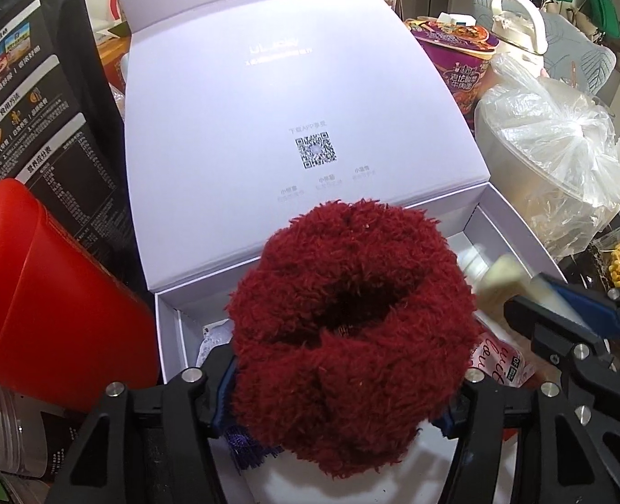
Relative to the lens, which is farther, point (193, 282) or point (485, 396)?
point (193, 282)

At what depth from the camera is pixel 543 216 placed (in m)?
0.14

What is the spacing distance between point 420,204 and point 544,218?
0.10m

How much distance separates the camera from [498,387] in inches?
2.49

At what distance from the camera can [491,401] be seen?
5.9 centimetres

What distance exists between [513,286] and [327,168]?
0.12m

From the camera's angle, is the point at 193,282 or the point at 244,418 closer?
the point at 244,418

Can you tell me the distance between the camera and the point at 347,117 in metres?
0.15

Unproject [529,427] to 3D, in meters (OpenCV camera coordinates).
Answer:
(0.062, 0.051, 0.049)

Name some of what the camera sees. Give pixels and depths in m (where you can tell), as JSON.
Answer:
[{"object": "red container", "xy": [45, 294]}, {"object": "black printed bag", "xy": [27, 90]}, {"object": "tube", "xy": [504, 276]}, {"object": "open white box", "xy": [168, 326], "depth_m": 0.133}, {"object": "box lid", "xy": [295, 122], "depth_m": 0.146}]

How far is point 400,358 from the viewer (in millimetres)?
65

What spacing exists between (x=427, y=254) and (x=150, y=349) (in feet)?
0.57

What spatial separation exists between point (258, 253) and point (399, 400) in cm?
10.0

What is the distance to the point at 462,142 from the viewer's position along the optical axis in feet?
0.51

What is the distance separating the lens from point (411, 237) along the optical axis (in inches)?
3.47

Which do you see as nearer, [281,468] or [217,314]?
[281,468]

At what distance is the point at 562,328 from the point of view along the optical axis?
0.07 m

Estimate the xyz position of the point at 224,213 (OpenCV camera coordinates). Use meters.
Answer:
(-0.045, -0.020, 0.140)
